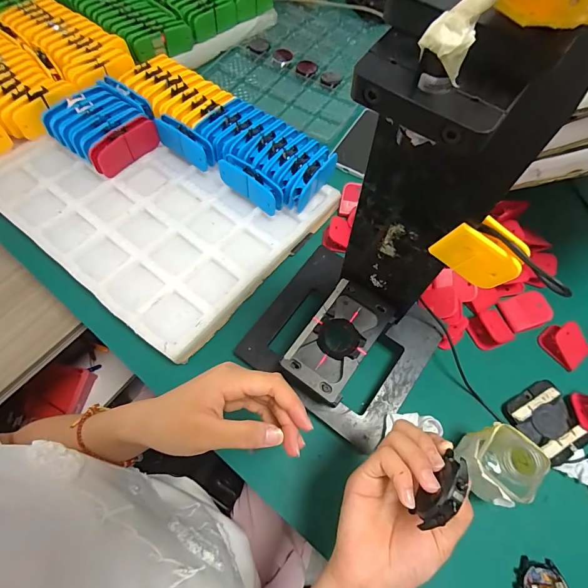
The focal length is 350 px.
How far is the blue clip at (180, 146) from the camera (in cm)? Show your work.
Endpoints: (154, 120), (214, 162)
Actual size ≈ 11.7 cm
Size in pixels = √((214 - 154)² + (162 - 120)²) = 73 px
Distance = focal length · actual size / size in pixels = 350 · 11.7 / 73 = 56.1 cm
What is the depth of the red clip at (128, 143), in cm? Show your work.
Endpoints: (93, 167), (155, 125)
Actual size ≈ 11.5 cm
Size in pixels = √((155 - 93)² + (167 - 125)²) = 75 px
Distance = focal length · actual size / size in pixels = 350 · 11.5 / 75 = 53.7 cm
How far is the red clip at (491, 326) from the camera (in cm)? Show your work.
Endpoints: (477, 313), (499, 345)
Actual size ≈ 5.4 cm
Size in pixels = √((499 - 477)² + (345 - 313)²) = 39 px
Distance = focal length · actual size / size in pixels = 350 · 5.4 / 39 = 48.5 cm
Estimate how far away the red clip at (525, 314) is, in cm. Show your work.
Endpoints: (504, 320), (548, 303)
Actual size ≈ 6.4 cm
Size in pixels = √((548 - 504)² + (320 - 303)²) = 47 px
Distance = focal length · actual size / size in pixels = 350 · 6.4 / 47 = 47.7 cm
